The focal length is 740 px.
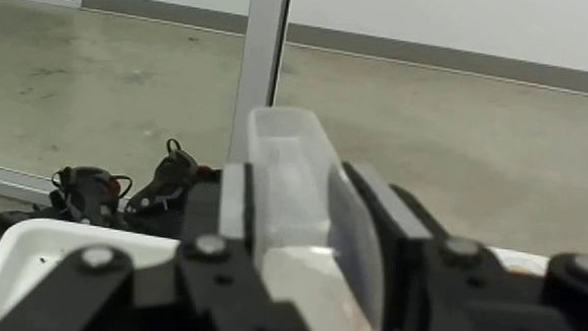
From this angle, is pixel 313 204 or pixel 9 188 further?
pixel 9 188

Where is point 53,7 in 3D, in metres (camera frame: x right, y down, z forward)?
(-1.096, -0.724, 3.240)

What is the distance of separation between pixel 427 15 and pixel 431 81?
10.64 inches

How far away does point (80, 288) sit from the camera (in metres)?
0.109

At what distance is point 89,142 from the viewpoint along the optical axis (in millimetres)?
2197

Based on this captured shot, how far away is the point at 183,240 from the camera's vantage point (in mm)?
129

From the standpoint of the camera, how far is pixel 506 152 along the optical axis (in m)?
2.696

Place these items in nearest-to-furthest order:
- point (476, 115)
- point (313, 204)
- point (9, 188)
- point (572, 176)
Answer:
point (313, 204)
point (9, 188)
point (572, 176)
point (476, 115)

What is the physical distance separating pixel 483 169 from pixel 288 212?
247.4 centimetres

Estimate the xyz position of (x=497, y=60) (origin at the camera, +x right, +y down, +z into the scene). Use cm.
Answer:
(80.2, -42.9, 318.3)

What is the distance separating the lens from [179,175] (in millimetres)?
1751

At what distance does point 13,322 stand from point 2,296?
42.9 centimetres

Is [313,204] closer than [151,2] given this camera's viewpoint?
Yes

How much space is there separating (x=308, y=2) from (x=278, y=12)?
1559 mm

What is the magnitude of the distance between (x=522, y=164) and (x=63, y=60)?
166.4 centimetres

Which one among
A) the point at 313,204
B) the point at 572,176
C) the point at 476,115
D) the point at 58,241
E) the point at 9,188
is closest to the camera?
the point at 313,204

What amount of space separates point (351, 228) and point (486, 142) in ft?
8.737

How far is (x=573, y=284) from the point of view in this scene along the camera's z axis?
131 mm

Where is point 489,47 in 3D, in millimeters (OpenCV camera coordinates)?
(770, -482, 3175)

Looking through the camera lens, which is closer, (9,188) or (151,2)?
(9,188)

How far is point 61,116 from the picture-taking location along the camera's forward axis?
2.311m

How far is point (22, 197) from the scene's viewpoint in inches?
73.03

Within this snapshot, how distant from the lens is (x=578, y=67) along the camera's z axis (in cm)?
316.2
